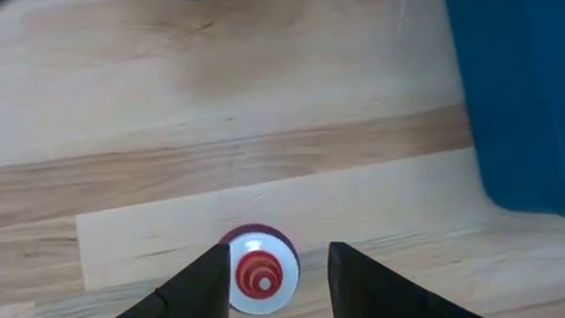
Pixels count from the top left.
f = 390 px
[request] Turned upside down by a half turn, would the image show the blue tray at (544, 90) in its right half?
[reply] no
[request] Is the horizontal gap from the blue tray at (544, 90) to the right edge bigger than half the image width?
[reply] no
